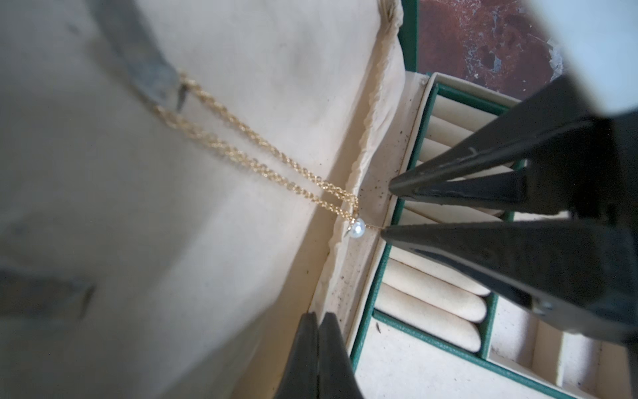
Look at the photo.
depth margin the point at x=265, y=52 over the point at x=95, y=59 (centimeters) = 2.3
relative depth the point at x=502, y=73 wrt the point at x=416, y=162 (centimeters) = 7.8
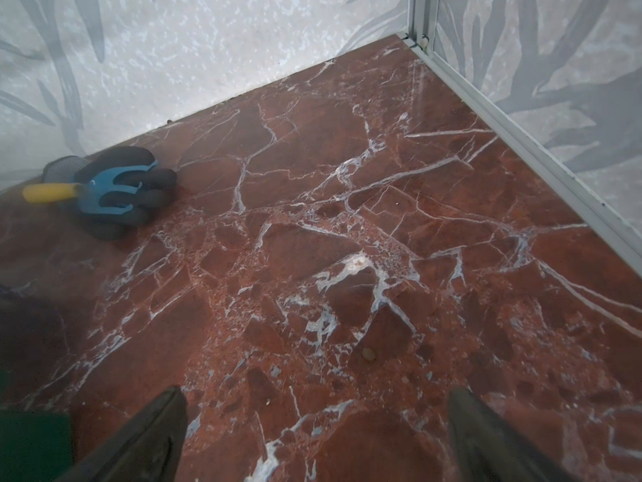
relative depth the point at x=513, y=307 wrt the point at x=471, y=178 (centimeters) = -6.2
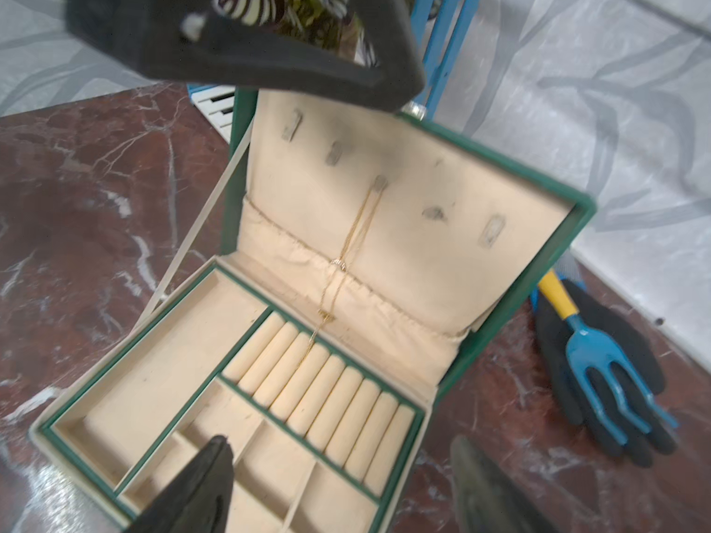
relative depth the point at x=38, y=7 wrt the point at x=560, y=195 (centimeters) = 22.9
